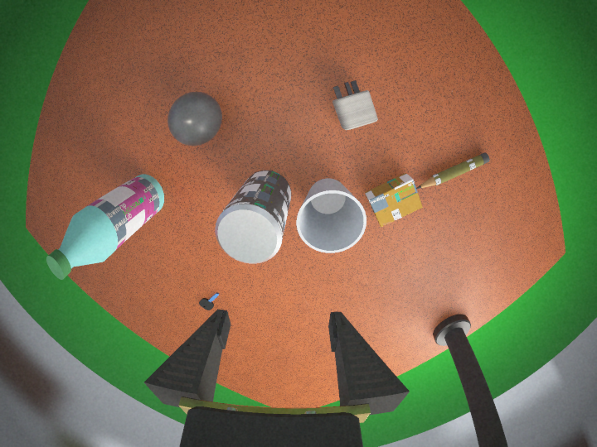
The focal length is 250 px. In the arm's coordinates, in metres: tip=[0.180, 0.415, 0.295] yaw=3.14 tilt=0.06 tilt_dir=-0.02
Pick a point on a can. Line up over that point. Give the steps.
Can: at (255, 218)
Where the gripper would land: (297, 196)
Offset right in the image ≈ -0.031 m
Offset up in the image ≈ 0.025 m, after correcting for the viewing angle (in raw pixels, the point is below the landing spot)
Image right, in the arm's axes = (cos(yaw), sin(yaw)) = (cos(3.14), sin(3.14)) = (-1.000, 0.002)
Image up, in the arm's axes = (-sin(yaw), cos(yaw)) = (-0.002, -1.000)
Move = offset right × image right + offset up × image up = -0.031 × (-1.000, 0.002) + 0.025 × (-0.002, -1.000) = (0.031, -0.025) m
Target = tip + move = (0.180, 0.415) + (0.031, -0.025) = (0.211, 0.390) m
Length of the move = √(0.031² + (-0.025)²) = 0.040 m
Lined up before moving (within 0.02 m)? 0.040 ≥ 0.02, so no
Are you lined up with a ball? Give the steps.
Ball: at (195, 118)
Where the gripper would land: (297, 196)
Offset right in the image ≈ -0.107 m
Offset up in the image ≈ 0.114 m
Image right, in the arm's axes = (cos(yaw), sin(yaw)) = (cos(3.14), sin(3.14)) = (-1.000, 0.002)
Image up, in the arm's axes = (-sin(yaw), cos(yaw)) = (-0.002, -1.000)
Move = offset right × image right + offset up × image up = -0.107 × (-1.000, 0.002) + 0.114 × (-0.002, -1.000) = (0.107, -0.114) m
Target = tip + move = (0.180, 0.415) + (0.107, -0.114) = (0.287, 0.301) m
Length of the move = √(0.107² + (-0.114)²) = 0.156 m
Lined up (within 0.02 m)? 0.156 ≥ 0.02, so no
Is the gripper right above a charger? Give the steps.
Charger: at (354, 107)
Where the gripper would land: (297, 196)
Offset right in the image ≈ 0.062 m
Offset up in the image ≈ 0.123 m
Image right, in the arm's axes = (cos(yaw), sin(yaw)) = (cos(3.14), sin(3.14)) = (-1.000, 0.002)
Image up, in the arm's axes = (-sin(yaw), cos(yaw)) = (-0.002, -1.000)
Move = offset right × image right + offset up × image up = 0.062 × (-1.000, 0.002) + 0.123 × (-0.002, -1.000) = (-0.062, -0.123) m
Target = tip + move = (0.180, 0.415) + (-0.062, -0.123) = (0.118, 0.292) m
Length of the move = √((-0.062)² + (-0.123)²) = 0.138 m
Lined up (within 0.02 m)? 0.138 ≥ 0.02, so no
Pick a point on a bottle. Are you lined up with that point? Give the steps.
Bottle: at (106, 224)
Where the gripper would land: (297, 196)
Offset right in the image ≈ -0.209 m
Offset up in the image ≈ 0.017 m, after correcting for the viewing angle (in raw pixels, the point is below the landing spot)
Image right, in the arm's axes = (cos(yaw), sin(yaw)) = (cos(3.14), sin(3.14)) = (-1.000, 0.002)
Image up, in the arm's axes = (-sin(yaw), cos(yaw)) = (-0.002, -1.000)
Move = offset right × image right + offset up × image up = -0.209 × (-1.000, 0.002) + 0.017 × (-0.002, -1.000) = (0.209, -0.017) m
Target = tip + move = (0.180, 0.415) + (0.209, -0.017) = (0.389, 0.398) m
Length of the move = √(0.209² + (-0.017)²) = 0.210 m
Lined up (within 0.02 m)? 0.210 ≥ 0.02, so no
